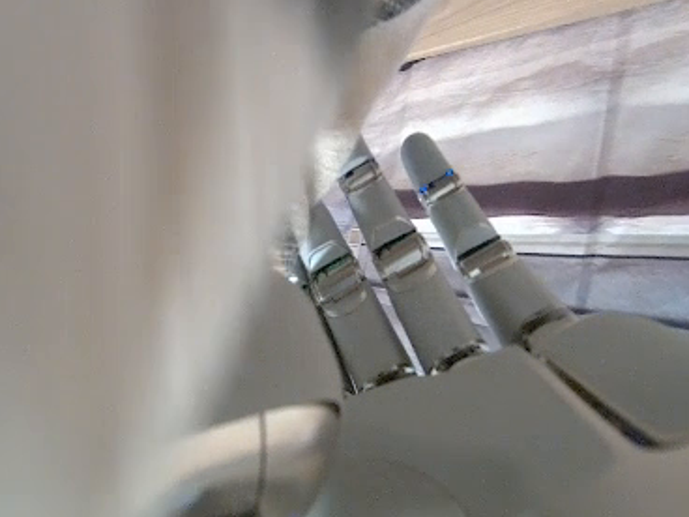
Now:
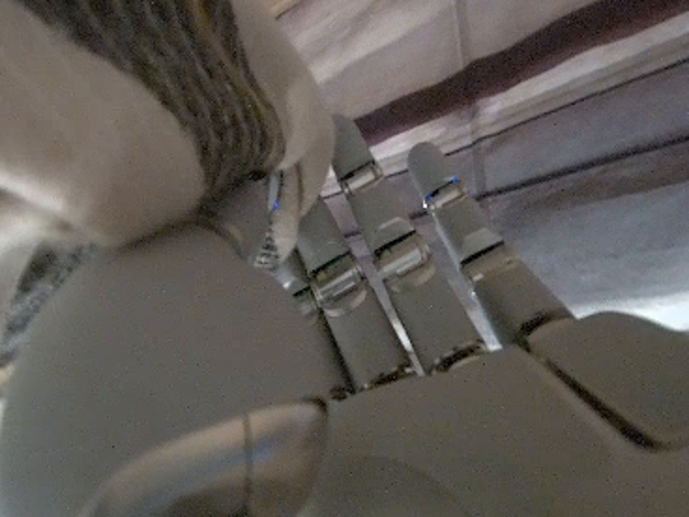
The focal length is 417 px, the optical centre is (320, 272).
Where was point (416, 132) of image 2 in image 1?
[529, 221]
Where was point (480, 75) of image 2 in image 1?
[611, 192]
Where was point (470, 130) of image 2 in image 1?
[587, 241]
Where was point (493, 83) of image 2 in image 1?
[624, 205]
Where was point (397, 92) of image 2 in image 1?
[521, 176]
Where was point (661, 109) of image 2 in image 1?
out of view
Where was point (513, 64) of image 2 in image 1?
[651, 195]
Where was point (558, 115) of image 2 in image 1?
[684, 264]
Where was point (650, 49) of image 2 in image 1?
out of view
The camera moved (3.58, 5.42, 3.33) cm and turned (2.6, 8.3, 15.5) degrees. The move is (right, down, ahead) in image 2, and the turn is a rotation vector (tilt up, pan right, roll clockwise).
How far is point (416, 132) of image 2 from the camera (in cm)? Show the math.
In image 1: (529, 221)
Lens distortion: small, but non-square pixels can throw off triangulation
Estimated depth ≈ 41.4 cm
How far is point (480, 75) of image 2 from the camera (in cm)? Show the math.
In image 1: (611, 192)
Lens distortion: small, but non-square pixels can throw off triangulation
Estimated depth ≈ 37.2 cm
